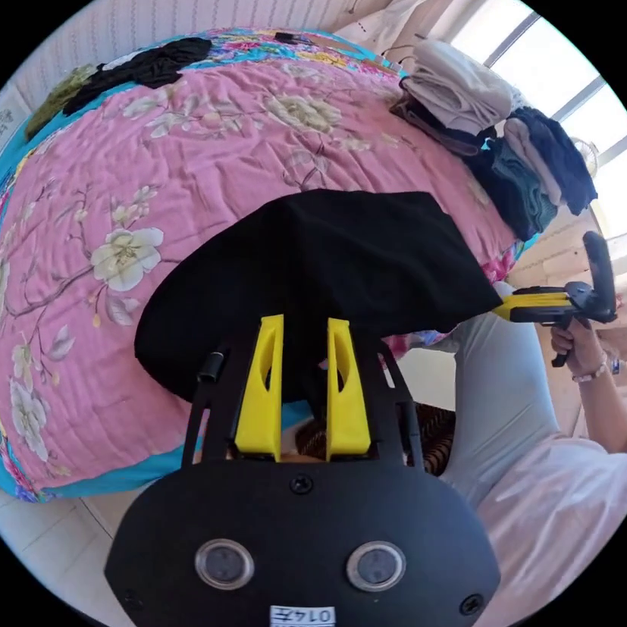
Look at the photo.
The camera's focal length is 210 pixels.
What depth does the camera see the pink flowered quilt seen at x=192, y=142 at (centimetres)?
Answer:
25.0 centimetres
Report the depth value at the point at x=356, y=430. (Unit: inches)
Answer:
2.5 inches
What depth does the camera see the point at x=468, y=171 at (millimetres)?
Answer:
429 millimetres
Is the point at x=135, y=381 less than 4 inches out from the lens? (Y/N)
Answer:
N
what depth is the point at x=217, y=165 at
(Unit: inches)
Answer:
9.8 inches
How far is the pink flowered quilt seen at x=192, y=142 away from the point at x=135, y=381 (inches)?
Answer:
14.2 inches
